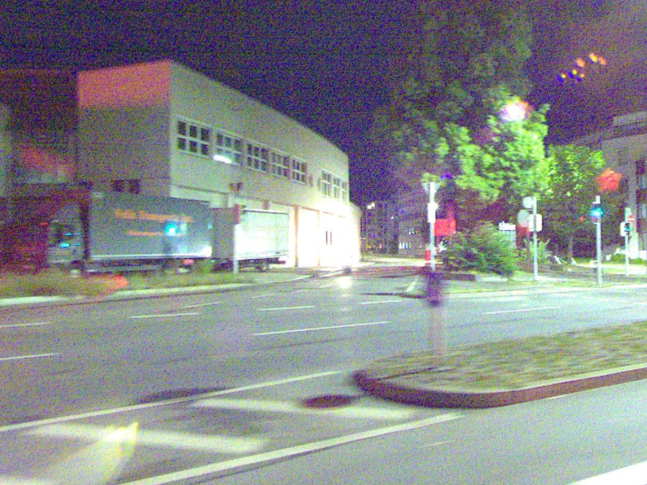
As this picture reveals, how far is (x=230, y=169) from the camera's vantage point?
37781mm

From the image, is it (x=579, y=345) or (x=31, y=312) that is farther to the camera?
(x=31, y=312)

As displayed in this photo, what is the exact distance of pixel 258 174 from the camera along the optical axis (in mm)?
41233

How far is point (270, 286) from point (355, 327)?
1072cm

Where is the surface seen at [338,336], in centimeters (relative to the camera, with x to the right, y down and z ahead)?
(24, 143, 899)

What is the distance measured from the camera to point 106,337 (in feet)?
29.2

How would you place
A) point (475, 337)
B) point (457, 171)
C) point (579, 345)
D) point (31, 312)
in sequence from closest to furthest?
point (579, 345)
point (475, 337)
point (31, 312)
point (457, 171)

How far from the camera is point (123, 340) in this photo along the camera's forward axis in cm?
861

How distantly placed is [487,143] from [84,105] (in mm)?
23513

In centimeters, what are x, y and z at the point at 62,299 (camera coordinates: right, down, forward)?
(-678, 142, 1519)

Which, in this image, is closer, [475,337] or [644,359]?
[644,359]

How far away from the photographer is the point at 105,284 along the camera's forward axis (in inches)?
691

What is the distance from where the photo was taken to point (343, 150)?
206ft

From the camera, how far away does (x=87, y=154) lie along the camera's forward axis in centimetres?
3439

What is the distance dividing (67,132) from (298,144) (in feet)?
61.6

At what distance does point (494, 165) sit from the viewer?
26.3 meters

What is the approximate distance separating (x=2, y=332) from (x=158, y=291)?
802cm

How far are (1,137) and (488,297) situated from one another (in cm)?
3108

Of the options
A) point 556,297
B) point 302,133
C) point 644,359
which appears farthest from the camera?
point 302,133

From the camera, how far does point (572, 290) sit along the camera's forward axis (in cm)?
1914

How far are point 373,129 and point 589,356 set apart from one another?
24.9 meters

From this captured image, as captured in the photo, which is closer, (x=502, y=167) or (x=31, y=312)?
(x=31, y=312)

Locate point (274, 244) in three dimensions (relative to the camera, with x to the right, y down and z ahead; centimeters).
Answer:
(-307, 11, 3648)
